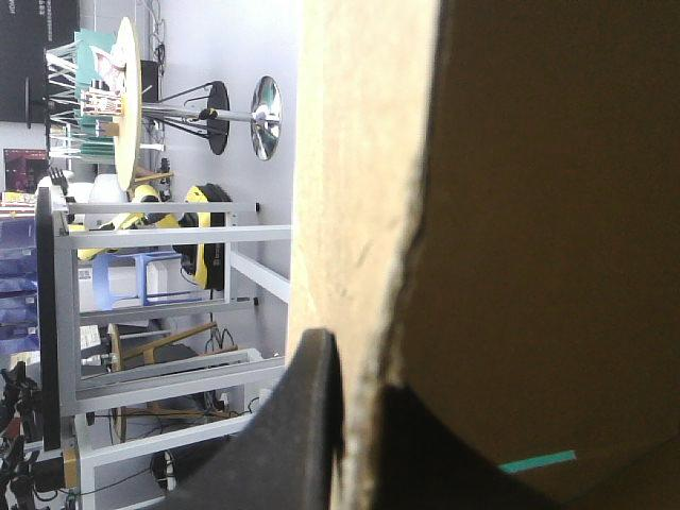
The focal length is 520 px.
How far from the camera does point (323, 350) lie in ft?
0.338

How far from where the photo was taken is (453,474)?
0.211ft

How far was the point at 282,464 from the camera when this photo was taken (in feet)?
0.222

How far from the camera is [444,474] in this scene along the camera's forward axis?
0.212 feet

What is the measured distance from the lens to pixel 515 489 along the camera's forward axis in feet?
0.199

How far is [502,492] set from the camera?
0.060m

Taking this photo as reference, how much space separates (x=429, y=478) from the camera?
2.50 inches
